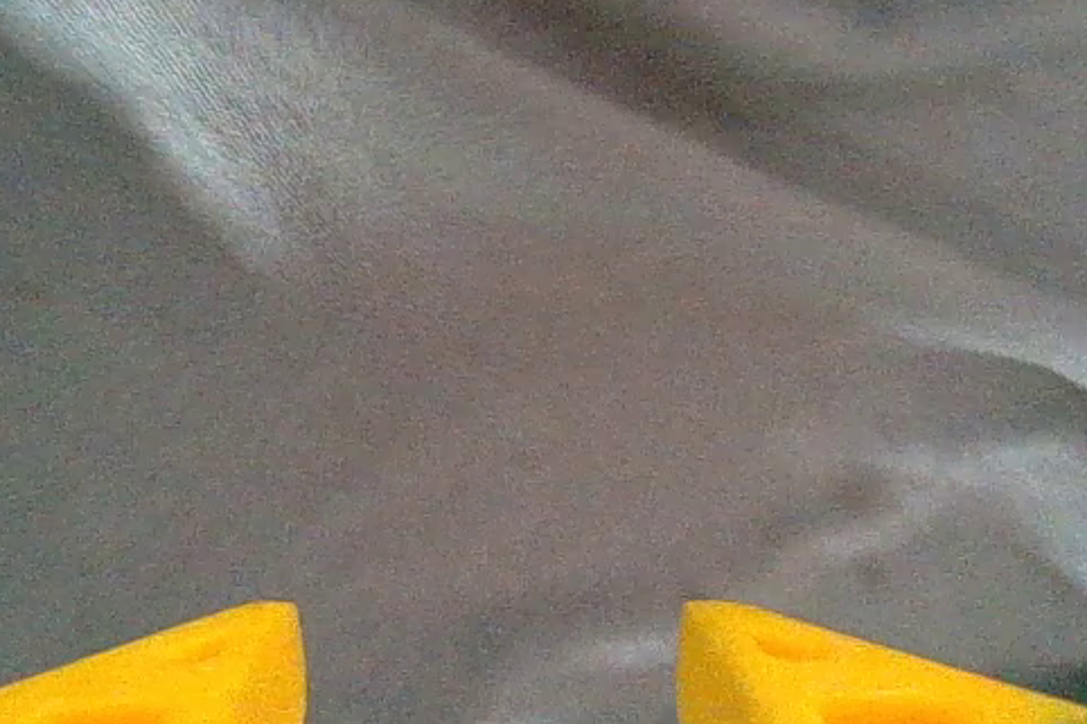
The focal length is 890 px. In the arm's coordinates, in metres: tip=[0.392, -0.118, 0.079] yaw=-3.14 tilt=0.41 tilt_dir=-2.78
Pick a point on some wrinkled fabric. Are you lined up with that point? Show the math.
Wrinkled fabric: at (519, 292)
Going straight down, the gripper lands at: (348, 424)
Offset right in the picture ~ 0.030 m
Offset up in the picture ~ 0.020 m
Picture right, in the arm's axes = (cos(yaw), sin(yaw)) = (cos(-3.14), sin(-3.14)) = (-1.000, -0.002)
Picture up, in the arm's axes = (-sin(yaw), cos(yaw)) = (0.002, -1.000)
Move = offset right * picture right + offset up * picture up = 0.030 * (-1.000, -0.002) + 0.020 * (0.002, -1.000) = (-0.030, -0.020) m
Target = tip + move = (0.392, -0.118) + (-0.030, -0.020) = (0.362, -0.138) m
Length of the move = sqrt((-0.030)**2 + (-0.020)**2) = 0.036 m
Lined up (within 0.02 m)? 0.036 >= 0.02, so no
